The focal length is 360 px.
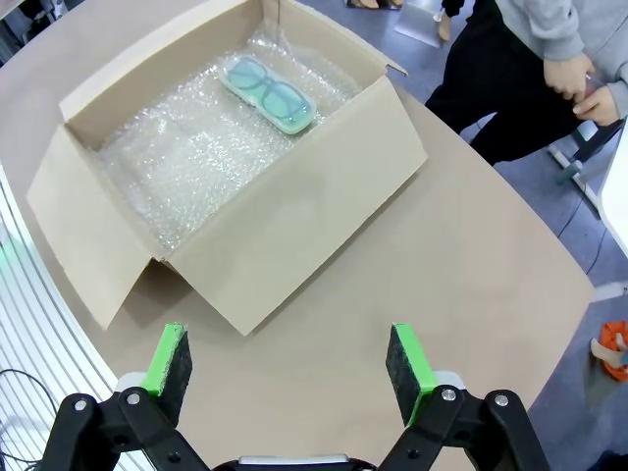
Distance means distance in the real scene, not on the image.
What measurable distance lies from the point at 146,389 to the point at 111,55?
2.205 ft

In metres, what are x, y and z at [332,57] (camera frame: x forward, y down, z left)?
(0.462, -0.266, -0.026)

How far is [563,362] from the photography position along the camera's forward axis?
130.4 cm

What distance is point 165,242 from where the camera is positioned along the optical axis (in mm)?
423

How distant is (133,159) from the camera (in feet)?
1.48

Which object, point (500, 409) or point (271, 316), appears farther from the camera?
point (271, 316)

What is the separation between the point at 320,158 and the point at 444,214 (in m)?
0.20

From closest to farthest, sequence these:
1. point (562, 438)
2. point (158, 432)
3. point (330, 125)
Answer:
point (158, 432) → point (330, 125) → point (562, 438)

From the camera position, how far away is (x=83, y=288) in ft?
1.14

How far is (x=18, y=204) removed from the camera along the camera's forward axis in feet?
1.41

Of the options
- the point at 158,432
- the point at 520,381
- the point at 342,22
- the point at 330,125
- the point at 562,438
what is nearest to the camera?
the point at 158,432

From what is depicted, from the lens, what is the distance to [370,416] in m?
0.39

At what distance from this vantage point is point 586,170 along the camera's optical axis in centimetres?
149.0

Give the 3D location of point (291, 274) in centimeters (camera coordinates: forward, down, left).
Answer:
(40.0, 3.6, 2.5)

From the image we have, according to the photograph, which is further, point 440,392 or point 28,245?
point 28,245

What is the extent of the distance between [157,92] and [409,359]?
1.668 ft

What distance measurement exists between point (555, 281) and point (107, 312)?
24.22 inches

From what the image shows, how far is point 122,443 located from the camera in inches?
3.30

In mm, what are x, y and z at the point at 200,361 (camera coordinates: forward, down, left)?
(397, 143, 137)

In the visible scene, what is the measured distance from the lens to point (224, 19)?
1.456 feet

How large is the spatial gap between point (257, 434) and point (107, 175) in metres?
0.40

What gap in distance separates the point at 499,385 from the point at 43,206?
654 mm
